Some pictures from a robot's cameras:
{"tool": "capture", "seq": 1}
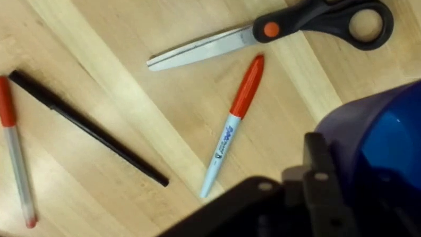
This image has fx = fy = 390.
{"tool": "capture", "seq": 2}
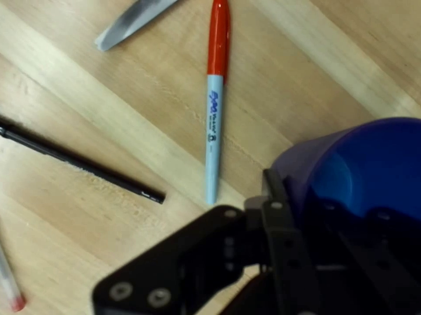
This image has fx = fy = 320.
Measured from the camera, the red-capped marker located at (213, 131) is 217mm away.
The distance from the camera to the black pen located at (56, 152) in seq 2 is 224mm.
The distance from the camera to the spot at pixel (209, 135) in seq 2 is 218mm.
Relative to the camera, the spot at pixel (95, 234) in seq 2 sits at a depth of 241mm.
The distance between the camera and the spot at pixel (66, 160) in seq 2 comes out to 224mm.
